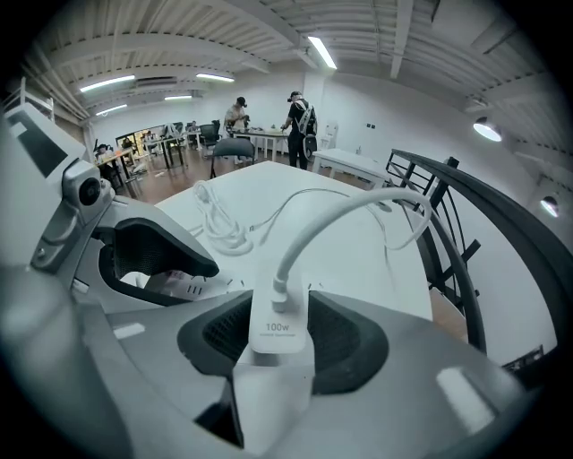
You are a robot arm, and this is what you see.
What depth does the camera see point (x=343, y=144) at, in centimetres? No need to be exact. 297
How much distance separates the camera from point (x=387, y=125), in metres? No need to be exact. 2.18
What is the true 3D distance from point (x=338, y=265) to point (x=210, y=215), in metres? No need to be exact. 0.24
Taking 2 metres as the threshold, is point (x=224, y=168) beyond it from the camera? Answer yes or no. yes
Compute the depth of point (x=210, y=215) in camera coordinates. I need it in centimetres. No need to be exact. 23
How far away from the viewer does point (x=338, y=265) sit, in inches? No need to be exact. 7
